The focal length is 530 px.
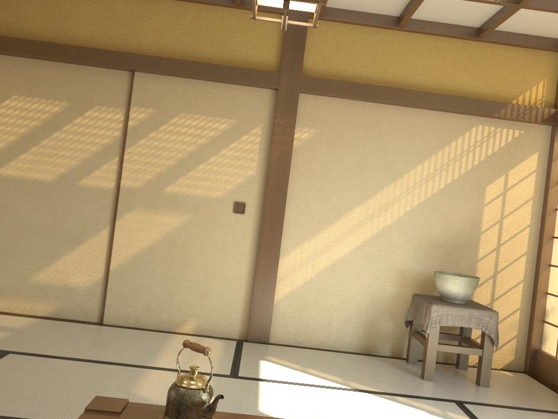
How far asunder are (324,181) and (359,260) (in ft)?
2.51

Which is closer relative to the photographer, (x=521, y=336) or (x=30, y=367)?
(x=30, y=367)

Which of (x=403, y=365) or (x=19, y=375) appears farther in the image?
(x=403, y=365)

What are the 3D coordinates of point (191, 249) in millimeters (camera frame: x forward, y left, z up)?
(4661, 773, -348)

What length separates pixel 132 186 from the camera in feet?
15.2

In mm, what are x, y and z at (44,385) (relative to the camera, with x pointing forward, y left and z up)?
(3044, 1343, -1009)

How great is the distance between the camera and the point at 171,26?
183 inches

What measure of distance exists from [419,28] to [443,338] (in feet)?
8.90

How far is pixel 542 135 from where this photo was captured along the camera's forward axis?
475cm

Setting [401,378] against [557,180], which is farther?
[557,180]

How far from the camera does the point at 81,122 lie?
15.3ft

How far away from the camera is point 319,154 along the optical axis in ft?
15.4

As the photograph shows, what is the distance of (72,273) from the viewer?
4.66 metres

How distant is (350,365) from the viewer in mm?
4217

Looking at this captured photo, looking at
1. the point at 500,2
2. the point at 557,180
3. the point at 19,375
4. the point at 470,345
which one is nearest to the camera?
the point at 19,375

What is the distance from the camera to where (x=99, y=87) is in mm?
4663

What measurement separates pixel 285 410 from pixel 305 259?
1752mm

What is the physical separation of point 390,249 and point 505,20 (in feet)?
7.15

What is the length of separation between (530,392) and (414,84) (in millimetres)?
2713

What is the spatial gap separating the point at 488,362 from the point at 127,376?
2.68m

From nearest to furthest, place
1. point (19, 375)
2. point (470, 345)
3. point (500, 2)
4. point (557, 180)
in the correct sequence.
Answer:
point (19, 375)
point (500, 2)
point (470, 345)
point (557, 180)

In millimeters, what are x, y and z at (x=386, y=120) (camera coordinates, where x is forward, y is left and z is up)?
(4704, -961, 796)

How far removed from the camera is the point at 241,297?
4.67 metres
